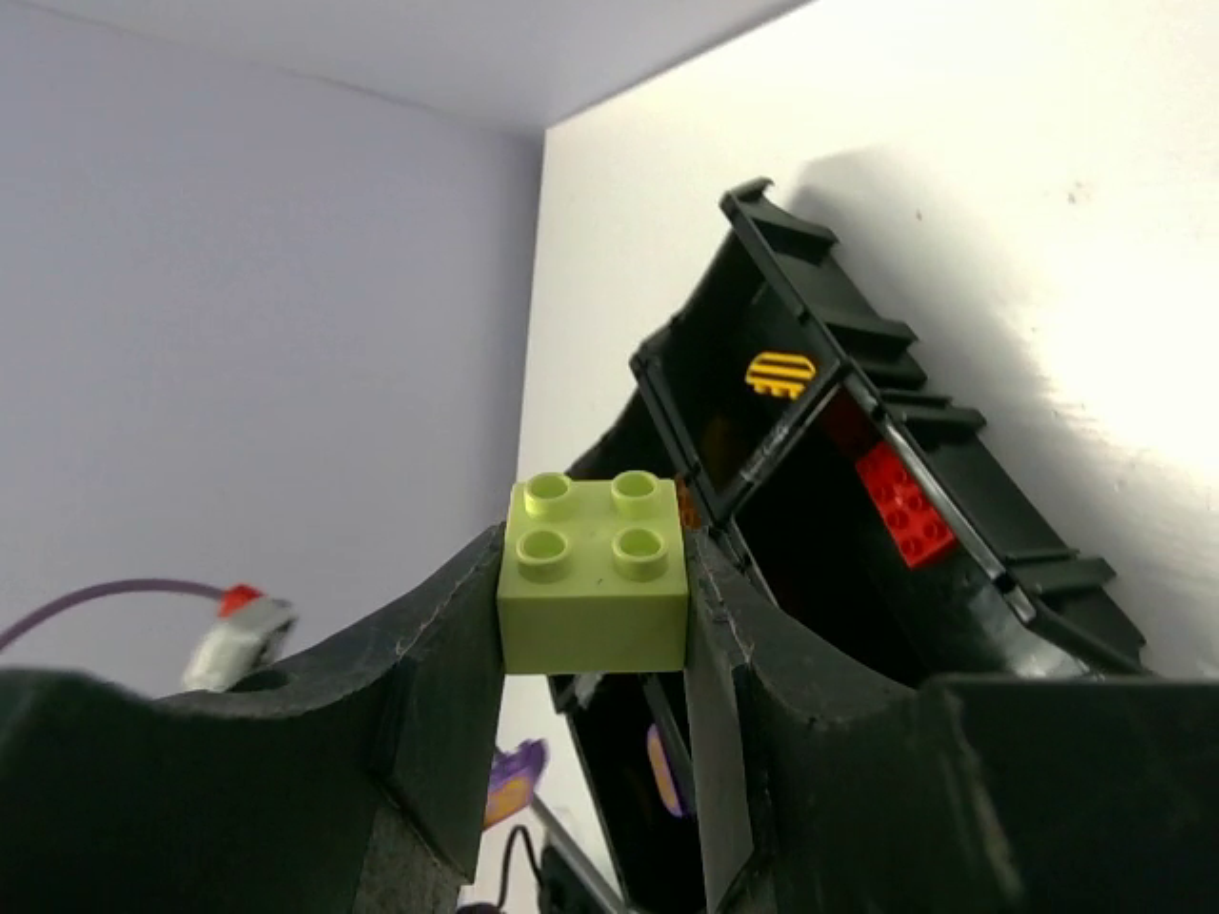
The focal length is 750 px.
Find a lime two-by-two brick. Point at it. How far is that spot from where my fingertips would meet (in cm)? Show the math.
Where the fingertips would meet: pixel (598, 545), depth ≈ 14.9 cm
Lime two-by-two brick: pixel (595, 570), depth ≈ 12.9 cm
Forward = object depth - fingertip depth = 12.9 - 14.9 = -2.0 cm
Right of the fingertips ≈ 0.0 cm
Down from the fingertips ≈ 0.2 cm
Total distance = sqrt(forward^2 + right^2 + down^2) = sqrt((-2.0)^2 + 0.0^2 + 0.2^2) = 2.0 cm
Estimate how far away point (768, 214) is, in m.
0.427
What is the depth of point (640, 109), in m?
0.639
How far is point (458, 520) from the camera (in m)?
0.860
